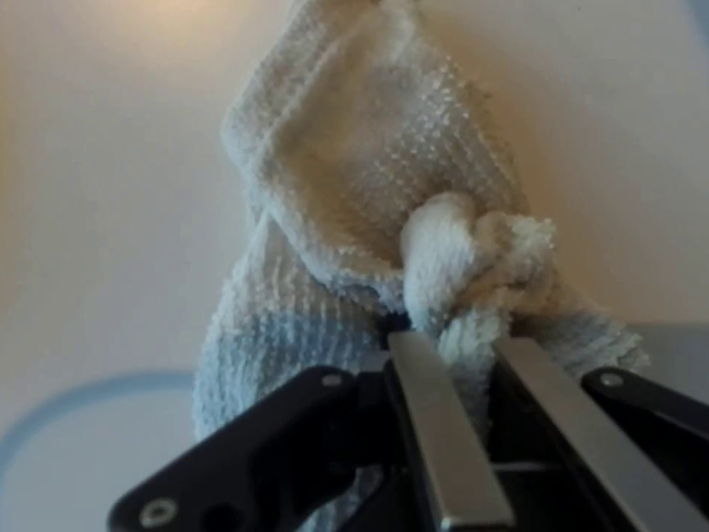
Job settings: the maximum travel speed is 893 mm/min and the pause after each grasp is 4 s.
which one closer to camera, point (x=41, y=368) or point (x=467, y=380)? -> point (x=467, y=380)
Looking at this photo, what's the depth of the towel located at (x=371, y=162)? -> roughly 5.8 inches
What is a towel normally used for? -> It is normally used for drying or wiping things.
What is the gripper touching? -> It is pinching a bunched-up part of a pale, fuzzy cloth.
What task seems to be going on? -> The gripper seems to be grasping and handling a crumpled cloth on a flat, pale surface.
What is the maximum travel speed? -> The maximum travel speed is 893 mm/min.
point (x=420, y=143) further than 3 inches from cam
Return a boolean. -> true
